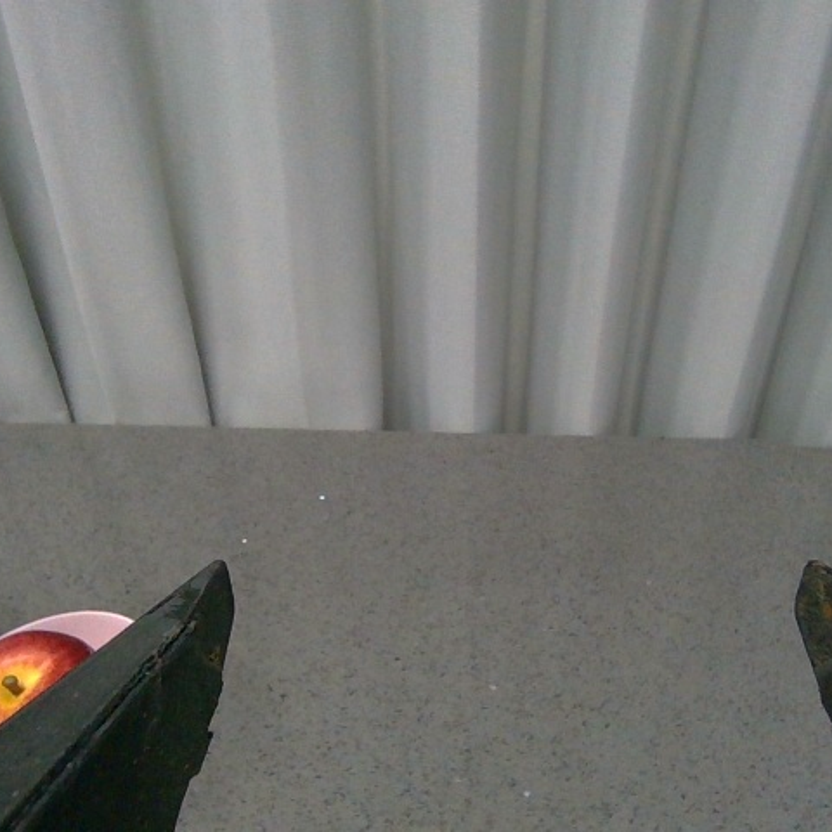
fingertip centering move for the bowl seen at <91, 624>: 226 millimetres left, 248 millimetres down
fingertips to the bowl seen at <91, 624> along approach axis: 227 millimetres
